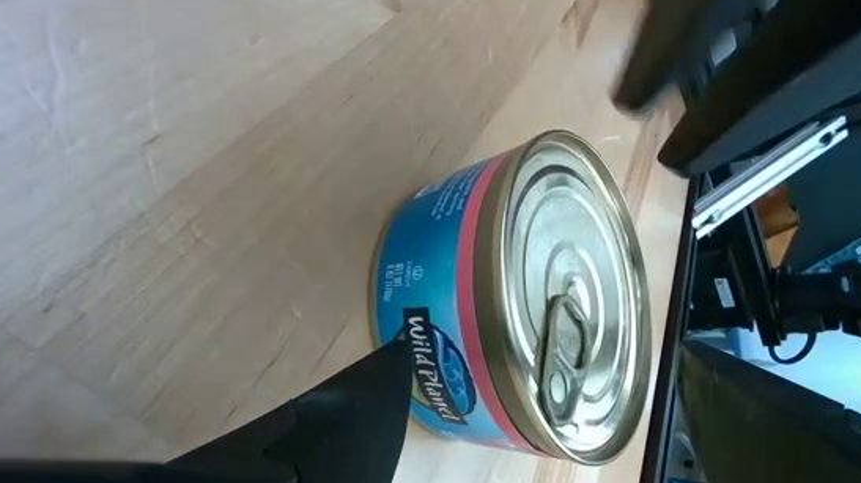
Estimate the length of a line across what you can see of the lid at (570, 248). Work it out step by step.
Physical span ≈ 8.2 cm
Opposite edges: (560, 133), (589, 462)
Apparent span = √((589 − 560)² + (462 − 133)²) = 330 px
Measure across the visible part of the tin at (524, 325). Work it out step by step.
Physical span ≈ 7.5 cm
Opposite edges: (457, 173), (585, 462)
Apparent span = √((585 − 457)² + (462 − 173)²) = 316 px
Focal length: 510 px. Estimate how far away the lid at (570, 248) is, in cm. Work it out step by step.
Distance from the camera = focal length × physical span ÷ apparent span = 510 × 8.2 ÷ 330 = 12.7 cm
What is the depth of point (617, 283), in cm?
14.7
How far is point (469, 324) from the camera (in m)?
0.11
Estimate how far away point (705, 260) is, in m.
0.53
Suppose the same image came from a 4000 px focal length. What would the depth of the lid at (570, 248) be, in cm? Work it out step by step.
Distance from the camera = focal length × physical span ÷ apparent span = 4000 × 8.2 ÷ 330 = 99.4 cm
